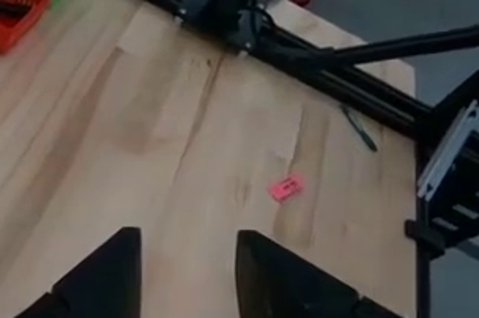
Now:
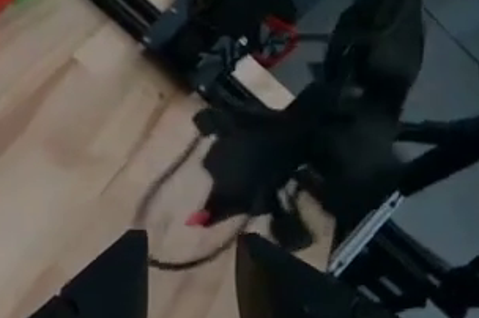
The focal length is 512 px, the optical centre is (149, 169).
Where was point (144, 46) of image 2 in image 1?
[181, 18]
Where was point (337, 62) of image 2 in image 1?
moved
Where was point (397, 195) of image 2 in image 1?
[476, 105]
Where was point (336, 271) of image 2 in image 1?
[426, 196]
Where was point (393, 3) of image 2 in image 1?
moved
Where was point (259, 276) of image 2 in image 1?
on the gripper
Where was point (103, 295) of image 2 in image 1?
on the gripper
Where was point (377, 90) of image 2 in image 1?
moved
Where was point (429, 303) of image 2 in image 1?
out of view
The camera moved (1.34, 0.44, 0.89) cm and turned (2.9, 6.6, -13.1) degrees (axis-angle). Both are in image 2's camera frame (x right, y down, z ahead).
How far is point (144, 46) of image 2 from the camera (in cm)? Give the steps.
Match in image 1: (181, 18)
Lens distortion: small
Corrected for the turn = (181, 18) rotated by (-2.9, -6.6, 13.1) degrees = (152, 50)
Shift in x = 152 − 144 = 8 px, too small to triangulate
Depth ≈ 76.7 cm
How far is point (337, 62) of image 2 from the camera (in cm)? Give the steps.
Match in image 1: it moved, so can't triangulate
Depth ≈ 44.1 cm
